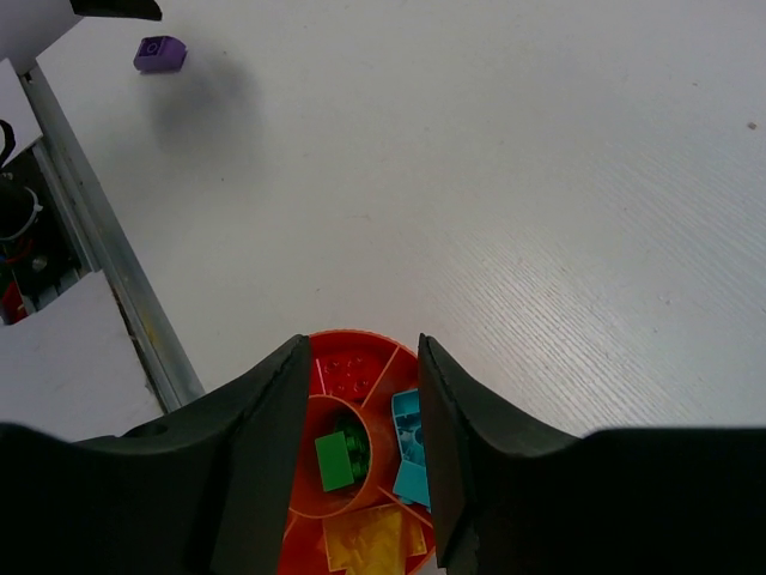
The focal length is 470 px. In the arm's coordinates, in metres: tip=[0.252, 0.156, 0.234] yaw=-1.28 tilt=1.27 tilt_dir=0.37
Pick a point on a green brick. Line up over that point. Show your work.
Green brick: pixel (336, 472)
Going straight down, the gripper lands at: (449, 421)
Offset right in the picture: about -0.057 m
Offset up in the picture: about -0.037 m
Picture right, in the arm's axes = (cos(yaw), sin(yaw)) = (cos(-1.28), sin(-1.28)) = (0.287, -0.958)
Picture up, in the arm's axes = (-sin(yaw), cos(yaw)) = (0.958, 0.287)
Move = offset right * picture right + offset up * picture up = -0.057 * (0.287, -0.958) + (-0.037) * (0.958, 0.287) = (-0.052, 0.044) m
Target = tip + move = (0.252, 0.156) + (-0.052, 0.044) = (0.200, 0.200) m
Distance to move = sqrt((-0.052)^2 + 0.044^2) = 0.068 m
Lined up already (within 0.02 m)? 0.068 >= 0.02, so no
